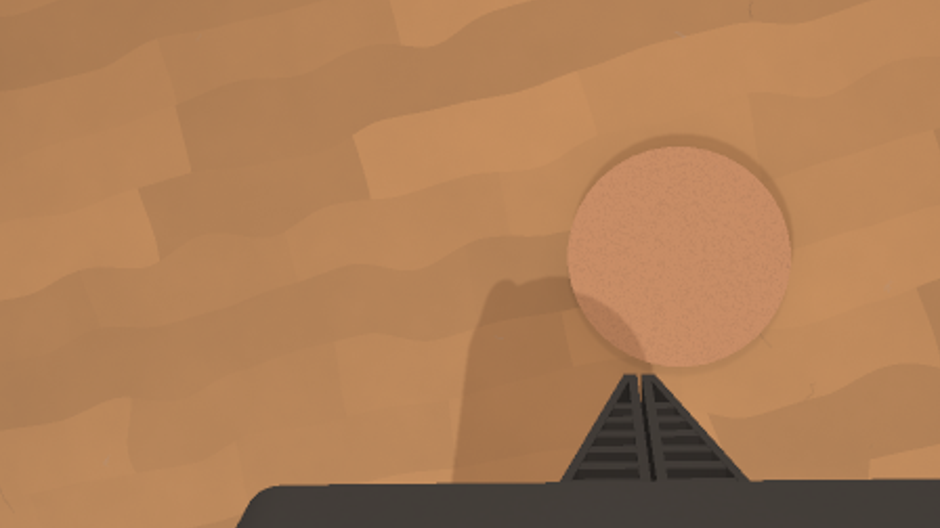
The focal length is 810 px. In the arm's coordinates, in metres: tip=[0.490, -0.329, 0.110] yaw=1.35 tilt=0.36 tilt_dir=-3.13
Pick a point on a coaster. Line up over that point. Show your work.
Coaster: at (678, 256)
Going straight down, the gripper lands at: (647, 278)
Gap right in the image ≈ 0.014 m
Gap up in the image ≈ 0.009 m
Image right, in the arm's axes = (cos(yaw), sin(yaw)) = (cos(1.35), sin(1.35)) = (0.219, 0.976)
Image up, in the arm's axes = (-sin(yaw), cos(yaw)) = (-0.976, 0.219)
Move = gap right * image right + gap up * image up = 0.014 * (0.219, 0.976) + 0.009 * (-0.976, 0.219) = (-0.006, 0.016) m
New position = tip + move = (0.490, -0.329) + (-0.006, 0.016) = (0.484, -0.313) m
Distance to move = sqrt((-0.006)^2 + 0.016^2) = 0.017 m
Already lined up (within 0.02 m)? 0.017 < 0.02, so yes
